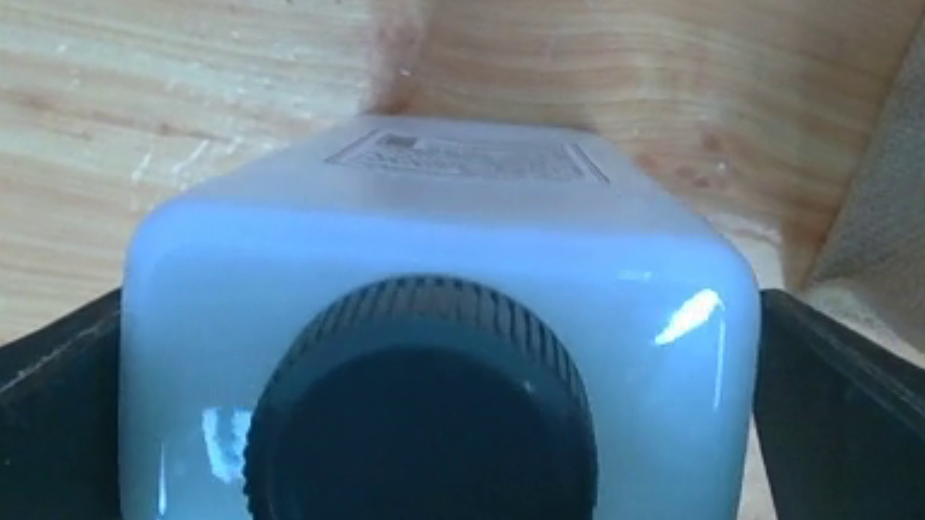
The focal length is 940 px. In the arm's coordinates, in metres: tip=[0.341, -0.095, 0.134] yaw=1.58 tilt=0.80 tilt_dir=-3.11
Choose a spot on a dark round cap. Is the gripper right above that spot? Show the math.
Dark round cap: at (422, 446)
Spot straight below the gripper: (472, 301)
Gap right in the image ≈ -0.002 m
Gap up in the image ≈ -0.003 m
Image right, in the arm's axes = (cos(yaw), sin(yaw)) = (cos(1.58), sin(1.58)) = (-0.009, 1.000)
Image up, in the arm's axes = (-sin(yaw), cos(yaw)) = (-1.000, -0.009)
Move = gap right × image right + gap up × image up = -0.002 × (-0.009, 1.000) + (-0.003) × (-1.000, -0.009) = (0.003, -0.002) m
New position = tip + move = (0.341, -0.095) + (0.003, -0.002) = (0.344, -0.097) m
Distance to move = √(0.003² + (-0.002)²) = 0.004 m
Lined up (within 0.02 m)? 0.004 < 0.02, so yes
